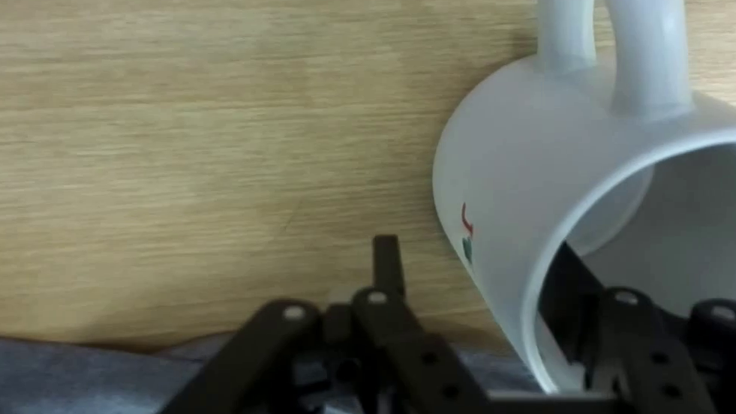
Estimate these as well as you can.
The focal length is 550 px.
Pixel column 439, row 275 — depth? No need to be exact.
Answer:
It's roughly 25 cm from the lens.
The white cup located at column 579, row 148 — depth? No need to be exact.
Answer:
It's roughly 14 cm from the lens.
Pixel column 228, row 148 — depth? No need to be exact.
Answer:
It's roughly 22 cm from the lens.
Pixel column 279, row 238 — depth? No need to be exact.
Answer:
It's roughly 24 cm from the lens.
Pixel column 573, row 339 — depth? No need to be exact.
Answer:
It's roughly 14 cm from the lens.
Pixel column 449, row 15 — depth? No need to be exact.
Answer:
It's roughly 21 cm from the lens.
